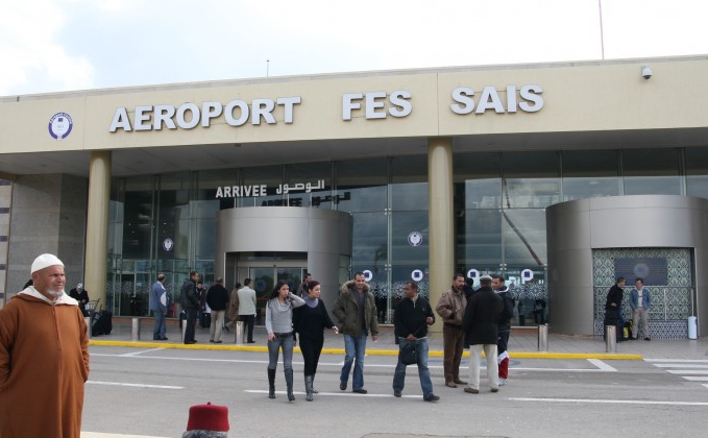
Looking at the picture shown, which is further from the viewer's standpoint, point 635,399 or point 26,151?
point 26,151

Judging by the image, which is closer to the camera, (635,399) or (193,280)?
(635,399)

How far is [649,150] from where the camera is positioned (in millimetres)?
22231

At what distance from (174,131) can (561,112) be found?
40.4 feet

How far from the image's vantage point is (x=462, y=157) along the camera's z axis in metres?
23.2

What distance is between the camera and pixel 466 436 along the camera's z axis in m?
6.89

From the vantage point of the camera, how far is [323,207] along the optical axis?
2426 cm

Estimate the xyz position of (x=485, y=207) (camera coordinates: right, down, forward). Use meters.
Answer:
(4.72, -0.43, 22.98)

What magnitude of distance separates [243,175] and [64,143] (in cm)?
676

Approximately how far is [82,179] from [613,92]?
22.2 m

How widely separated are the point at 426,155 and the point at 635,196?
7.22 m

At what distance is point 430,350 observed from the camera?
15.8 m

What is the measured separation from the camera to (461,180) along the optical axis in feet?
76.5

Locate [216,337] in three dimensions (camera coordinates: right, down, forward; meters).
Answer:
(-3.81, 3.27, 17.37)

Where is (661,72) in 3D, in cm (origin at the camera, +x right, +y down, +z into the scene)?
(895, -426, 1879)

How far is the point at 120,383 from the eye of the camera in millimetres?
10457

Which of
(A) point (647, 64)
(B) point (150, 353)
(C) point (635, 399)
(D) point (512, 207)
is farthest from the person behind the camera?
(D) point (512, 207)

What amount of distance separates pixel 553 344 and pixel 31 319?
15356 millimetres

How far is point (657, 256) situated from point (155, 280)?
62.7 feet

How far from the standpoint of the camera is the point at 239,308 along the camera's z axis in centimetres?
1737

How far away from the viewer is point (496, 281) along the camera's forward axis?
36.9ft

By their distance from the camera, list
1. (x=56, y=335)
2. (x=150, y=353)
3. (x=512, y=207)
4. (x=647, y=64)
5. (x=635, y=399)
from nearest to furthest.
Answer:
(x=56, y=335)
(x=635, y=399)
(x=150, y=353)
(x=647, y=64)
(x=512, y=207)
